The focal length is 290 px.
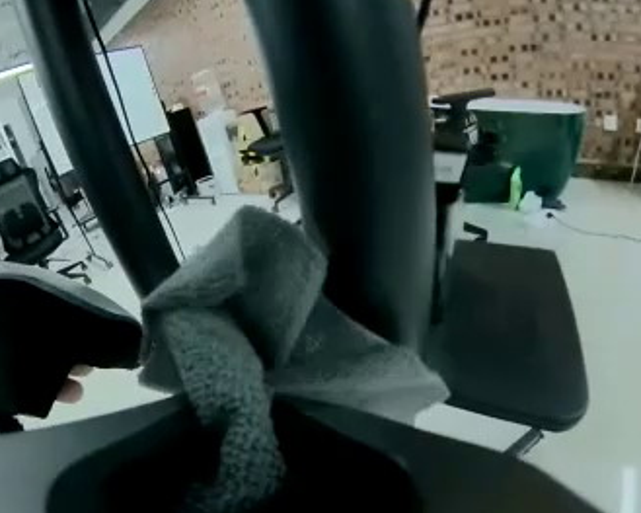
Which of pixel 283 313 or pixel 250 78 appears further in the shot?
pixel 250 78

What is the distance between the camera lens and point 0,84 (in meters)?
2.28

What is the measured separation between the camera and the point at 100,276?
6.012 ft

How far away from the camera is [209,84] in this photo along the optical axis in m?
2.85

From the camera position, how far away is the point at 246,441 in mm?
76

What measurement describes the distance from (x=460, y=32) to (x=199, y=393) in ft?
8.39

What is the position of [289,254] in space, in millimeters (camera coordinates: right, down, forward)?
(-11, -1, 102)

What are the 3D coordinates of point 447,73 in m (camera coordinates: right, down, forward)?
(0.997, -1.320, 1.979)

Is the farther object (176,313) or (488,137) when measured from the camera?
(488,137)

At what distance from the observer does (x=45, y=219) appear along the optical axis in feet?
5.49

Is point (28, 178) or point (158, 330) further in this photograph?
point (28, 178)

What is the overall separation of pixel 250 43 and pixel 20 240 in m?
2.81

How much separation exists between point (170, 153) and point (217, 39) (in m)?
1.39

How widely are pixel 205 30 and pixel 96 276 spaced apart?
2.78 meters

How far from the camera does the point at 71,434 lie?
0.165ft

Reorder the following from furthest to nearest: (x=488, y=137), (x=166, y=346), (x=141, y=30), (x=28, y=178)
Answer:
(x=141, y=30)
(x=28, y=178)
(x=488, y=137)
(x=166, y=346)

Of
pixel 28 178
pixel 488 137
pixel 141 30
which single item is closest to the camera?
pixel 488 137

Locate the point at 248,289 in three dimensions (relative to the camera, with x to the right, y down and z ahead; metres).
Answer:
(-0.024, 0.012, 0.099)

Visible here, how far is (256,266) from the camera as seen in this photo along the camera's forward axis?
3.92 inches

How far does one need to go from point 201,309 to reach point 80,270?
2.68 meters

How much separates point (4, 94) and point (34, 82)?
2.90 metres

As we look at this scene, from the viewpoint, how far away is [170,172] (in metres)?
3.12

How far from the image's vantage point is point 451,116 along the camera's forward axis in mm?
1025
